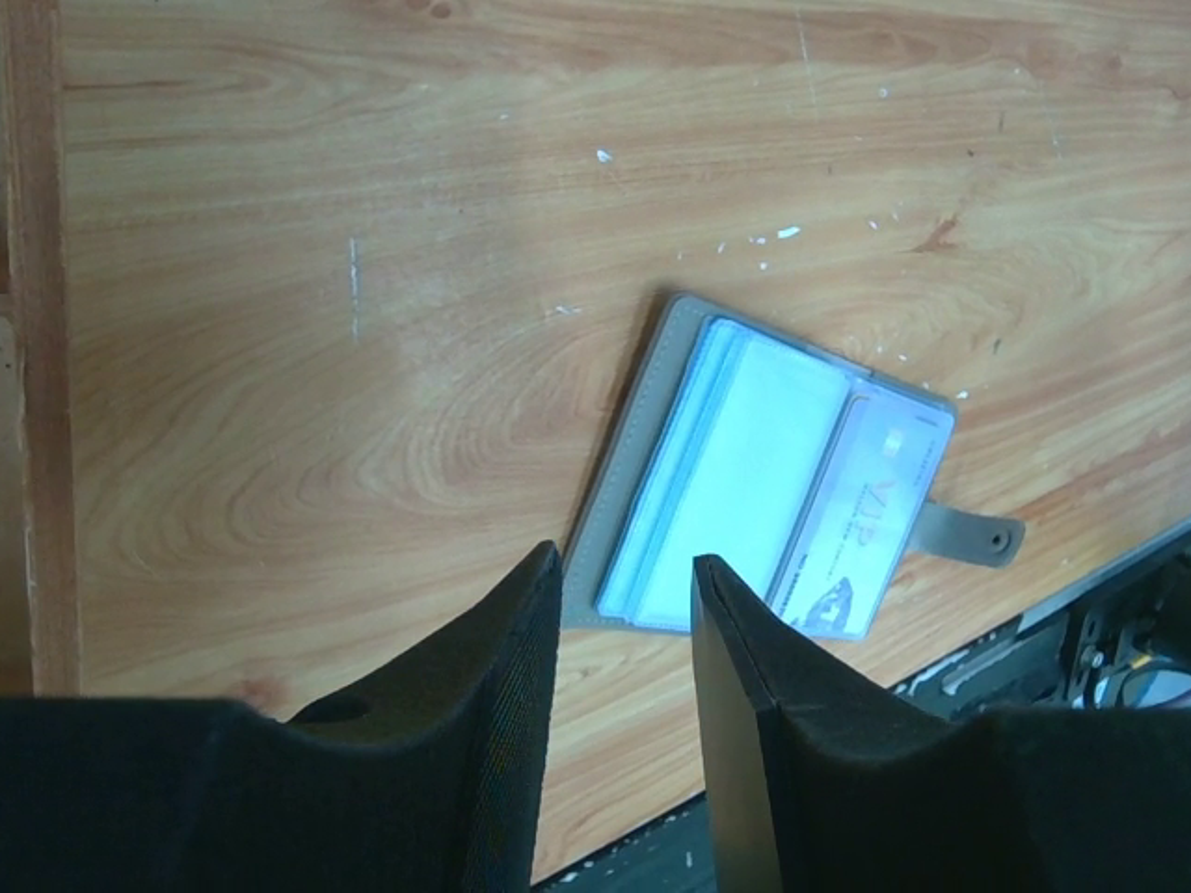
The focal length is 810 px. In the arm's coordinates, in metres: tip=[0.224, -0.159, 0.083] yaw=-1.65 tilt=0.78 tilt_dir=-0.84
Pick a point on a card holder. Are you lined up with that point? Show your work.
Card holder: pixel (776, 447)
Where the gripper would land if lowered vertically: (466, 443)
Gap right in the image ≈ 0.100 m
Gap up in the image ≈ -0.015 m
Image right, in the arm's axes = (cos(yaw), sin(yaw)) = (cos(-1.65), sin(-1.65)) = (-0.079, -0.997)
Image up, in the arm's axes = (-sin(yaw), cos(yaw)) = (0.997, -0.079)
Move = gap right × image right + gap up × image up = 0.100 × (-0.079, -0.997) + (-0.015) × (0.997, -0.079) = (-0.023, -0.099) m
Goal = tip + move = (0.224, -0.159) + (-0.023, -0.099) = (0.201, -0.258) m
Distance to move = √((-0.023)² + (-0.099)²) = 0.102 m
Lined up (within 0.02 m)? 0.102 ≥ 0.02, so no
